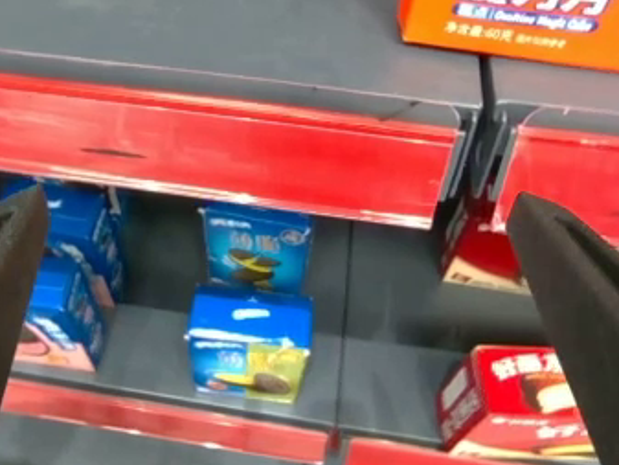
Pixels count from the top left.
pixel <326, 129> range from camera - 22 centimetres
distance between pixel <56, 133> and pixel <133, 59> - 4 centimetres
straight-line distance pixel <377, 111> to pixel <357, 333> - 42 centimetres
measured depth of pixel <56, 133> - 22 centimetres
pixel <421, 337> distance from pixel <326, 129> - 43 centimetres
depth to pixel <133, 59> - 22 centimetres
